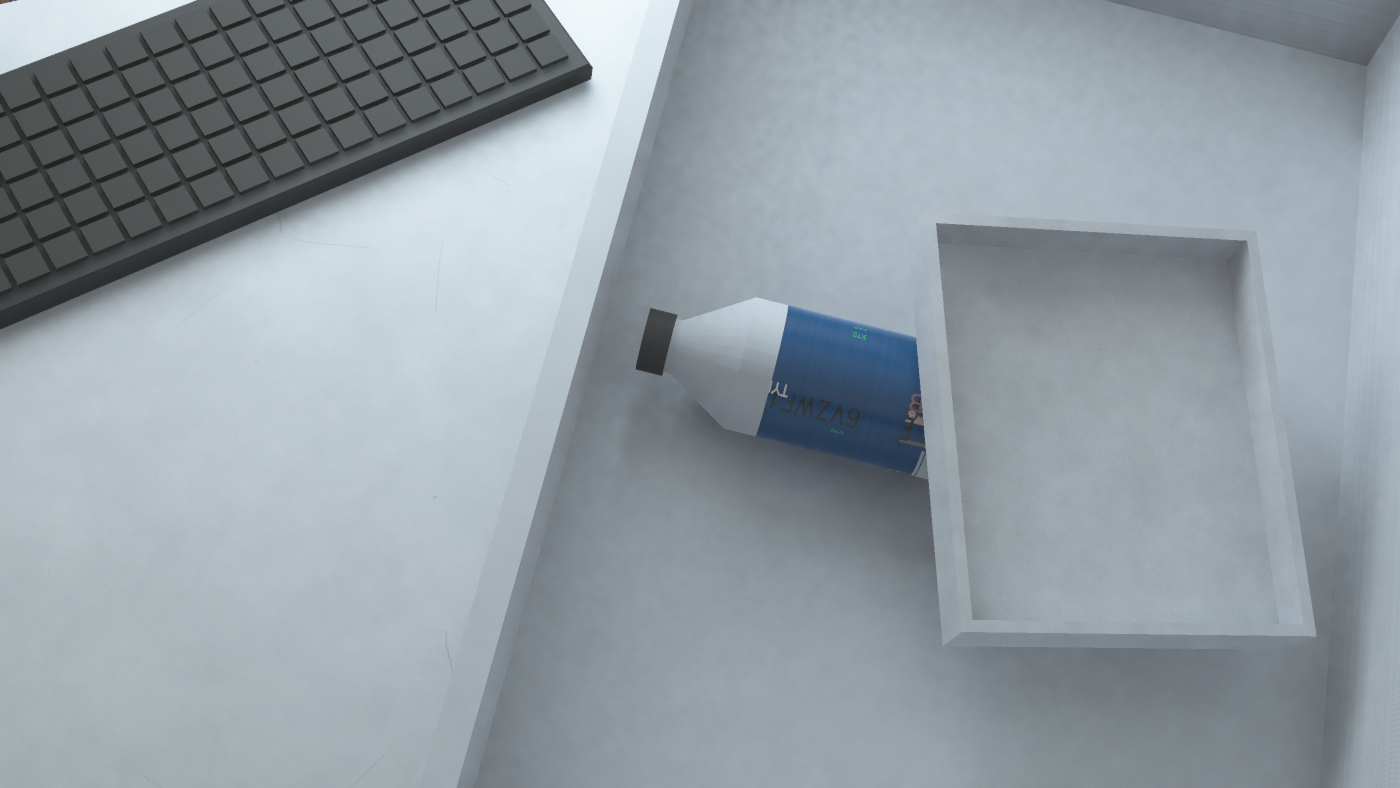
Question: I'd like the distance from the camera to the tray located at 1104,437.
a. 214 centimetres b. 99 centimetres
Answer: b

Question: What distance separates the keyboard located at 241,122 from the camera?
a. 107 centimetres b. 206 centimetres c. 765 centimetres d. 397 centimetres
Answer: a

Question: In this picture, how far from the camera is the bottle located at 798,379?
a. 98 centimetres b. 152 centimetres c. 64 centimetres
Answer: a

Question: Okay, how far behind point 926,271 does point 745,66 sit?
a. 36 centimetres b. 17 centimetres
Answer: b

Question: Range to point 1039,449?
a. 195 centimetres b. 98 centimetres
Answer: b

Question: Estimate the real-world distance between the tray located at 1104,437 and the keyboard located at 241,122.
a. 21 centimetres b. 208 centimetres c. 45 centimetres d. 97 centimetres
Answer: c

